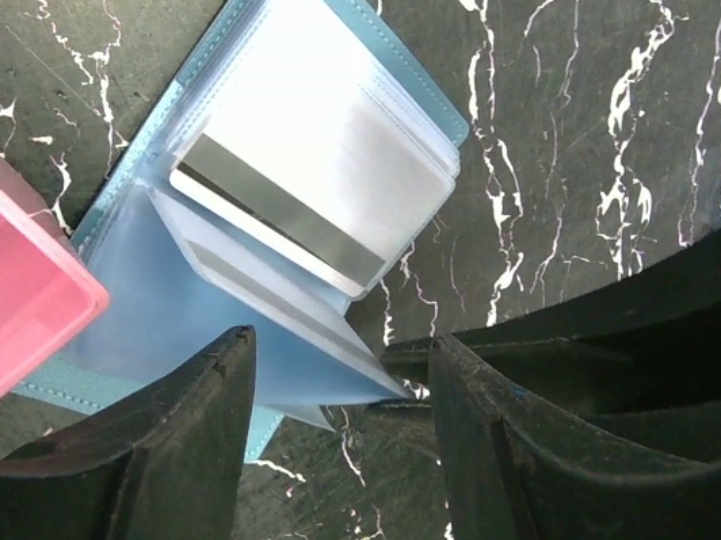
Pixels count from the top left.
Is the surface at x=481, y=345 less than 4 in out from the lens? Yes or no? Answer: No
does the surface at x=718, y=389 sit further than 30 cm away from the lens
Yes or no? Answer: No
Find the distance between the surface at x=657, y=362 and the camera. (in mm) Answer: Maybe 163 mm.
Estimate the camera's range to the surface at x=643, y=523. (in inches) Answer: 1.9 in from the camera.
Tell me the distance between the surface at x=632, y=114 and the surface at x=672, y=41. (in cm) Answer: About 4.3 cm, straight-line.
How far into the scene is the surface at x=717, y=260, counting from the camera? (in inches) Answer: It's roughly 5.5 in from the lens.
